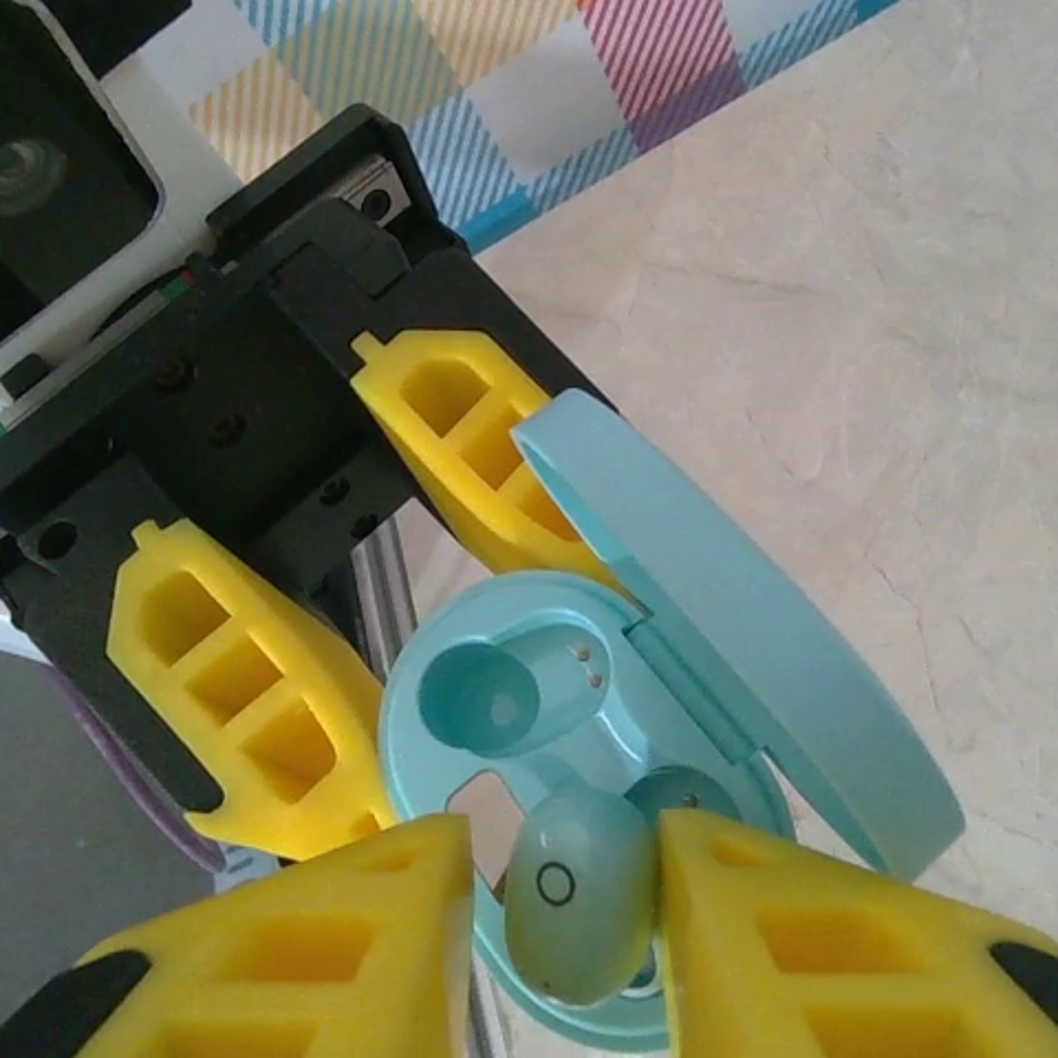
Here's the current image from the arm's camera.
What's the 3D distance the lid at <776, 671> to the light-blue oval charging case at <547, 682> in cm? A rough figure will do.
About 5 cm.

